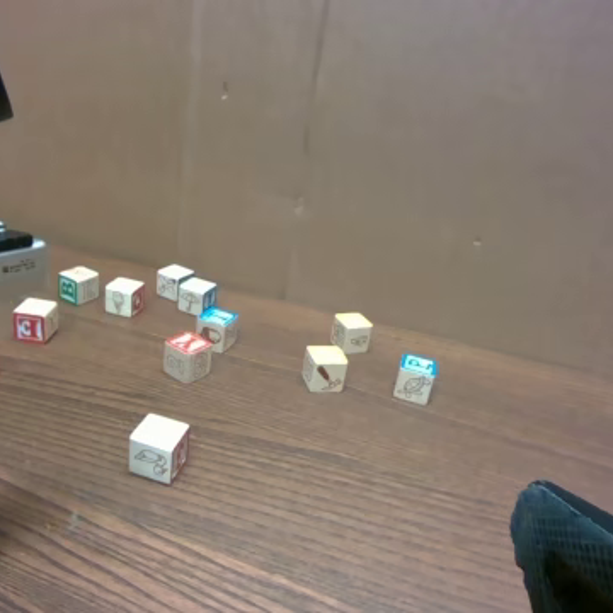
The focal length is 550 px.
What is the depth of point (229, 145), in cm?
61.8
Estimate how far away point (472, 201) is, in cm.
55.4
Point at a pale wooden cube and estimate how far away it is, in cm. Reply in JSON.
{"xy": [159, 436], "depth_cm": 35.8}
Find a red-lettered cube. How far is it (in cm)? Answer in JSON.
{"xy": [38, 312], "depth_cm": 49.4}
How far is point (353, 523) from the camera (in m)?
0.35
